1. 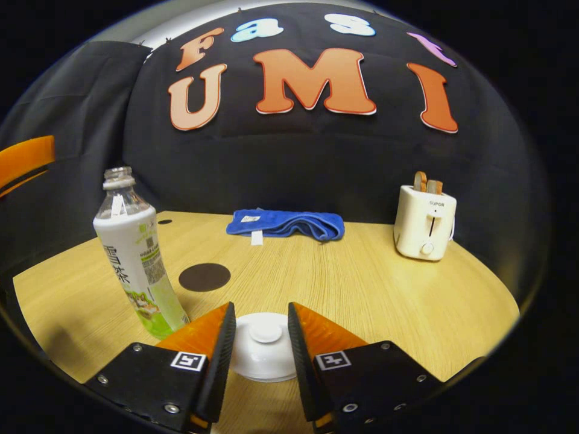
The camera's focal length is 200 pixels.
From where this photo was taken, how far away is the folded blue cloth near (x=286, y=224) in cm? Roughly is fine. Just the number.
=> 50
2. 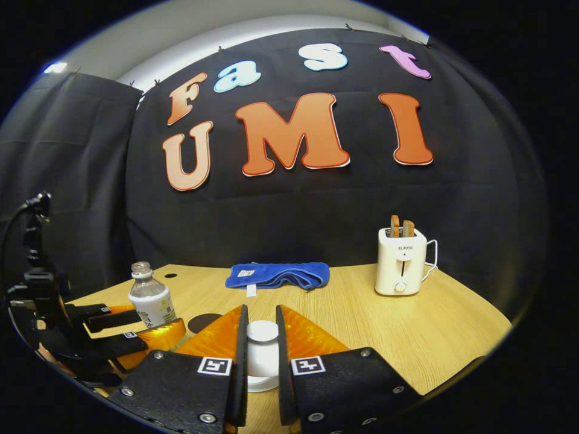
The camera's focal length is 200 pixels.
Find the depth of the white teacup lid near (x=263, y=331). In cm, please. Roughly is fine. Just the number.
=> 11
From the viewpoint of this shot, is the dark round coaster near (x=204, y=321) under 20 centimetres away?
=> No.
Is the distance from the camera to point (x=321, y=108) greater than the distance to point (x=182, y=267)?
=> No.
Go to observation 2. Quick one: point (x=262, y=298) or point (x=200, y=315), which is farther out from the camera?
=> point (x=262, y=298)
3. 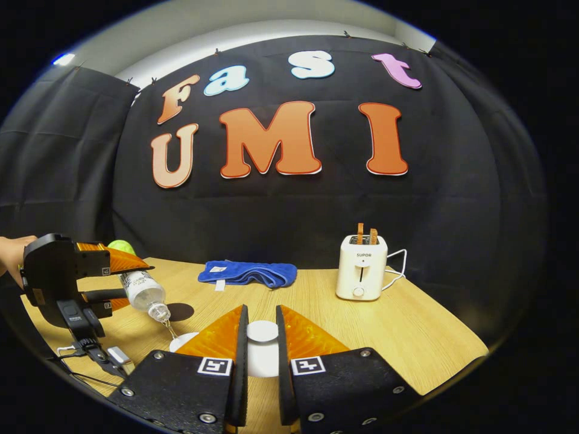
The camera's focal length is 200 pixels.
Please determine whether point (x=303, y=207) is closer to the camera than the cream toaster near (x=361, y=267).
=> No.
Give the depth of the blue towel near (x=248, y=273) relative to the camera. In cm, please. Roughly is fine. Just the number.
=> 57
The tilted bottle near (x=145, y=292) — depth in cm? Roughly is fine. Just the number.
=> 18
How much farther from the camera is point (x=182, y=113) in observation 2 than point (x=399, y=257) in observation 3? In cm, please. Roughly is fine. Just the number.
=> 12
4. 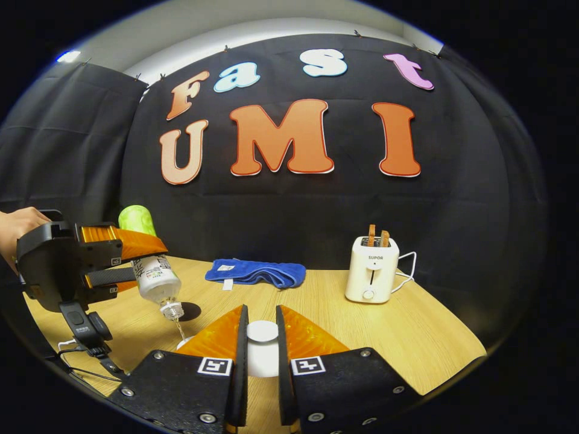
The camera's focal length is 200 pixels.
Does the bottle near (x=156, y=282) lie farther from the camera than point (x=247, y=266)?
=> No.
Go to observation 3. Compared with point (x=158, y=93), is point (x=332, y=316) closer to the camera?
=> Yes.
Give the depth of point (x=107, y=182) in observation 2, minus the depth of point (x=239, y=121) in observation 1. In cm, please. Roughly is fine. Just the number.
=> 15
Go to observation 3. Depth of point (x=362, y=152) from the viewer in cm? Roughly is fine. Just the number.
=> 55
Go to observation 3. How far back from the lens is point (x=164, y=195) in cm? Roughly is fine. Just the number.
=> 71
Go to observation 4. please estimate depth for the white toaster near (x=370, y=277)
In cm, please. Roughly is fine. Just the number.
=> 40
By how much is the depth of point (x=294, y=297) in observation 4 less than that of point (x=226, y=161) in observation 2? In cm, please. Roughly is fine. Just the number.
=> 17
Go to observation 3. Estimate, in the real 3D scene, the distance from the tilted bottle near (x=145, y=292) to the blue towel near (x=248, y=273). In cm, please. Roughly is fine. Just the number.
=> 40
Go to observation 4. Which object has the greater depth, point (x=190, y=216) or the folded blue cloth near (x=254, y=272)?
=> point (x=190, y=216)
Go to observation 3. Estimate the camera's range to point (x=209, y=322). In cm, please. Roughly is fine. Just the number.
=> 34
